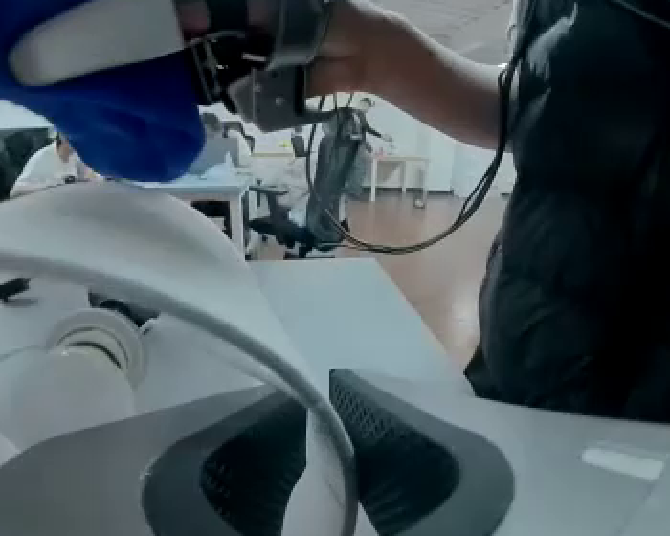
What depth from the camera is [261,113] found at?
15.2 centimetres

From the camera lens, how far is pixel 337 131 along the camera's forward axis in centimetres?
146.9

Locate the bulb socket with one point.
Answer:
[92, 345]

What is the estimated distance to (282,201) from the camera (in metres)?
1.71

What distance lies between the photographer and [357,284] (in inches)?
19.56

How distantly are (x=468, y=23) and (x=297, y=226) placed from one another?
4.38 m

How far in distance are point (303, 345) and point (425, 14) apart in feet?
15.78

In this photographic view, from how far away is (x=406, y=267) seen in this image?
2.36 metres

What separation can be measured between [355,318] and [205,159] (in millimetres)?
1452

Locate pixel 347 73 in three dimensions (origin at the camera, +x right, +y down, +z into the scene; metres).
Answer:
(0.010, -0.127, 0.165)

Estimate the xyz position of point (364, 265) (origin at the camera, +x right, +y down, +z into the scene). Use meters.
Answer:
(0.057, -0.005, 0.560)

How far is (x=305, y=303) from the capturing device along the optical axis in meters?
0.44

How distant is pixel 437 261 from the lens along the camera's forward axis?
248.2 centimetres

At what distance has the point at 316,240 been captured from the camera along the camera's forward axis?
163.9 centimetres

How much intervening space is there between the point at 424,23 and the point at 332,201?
4.05 metres
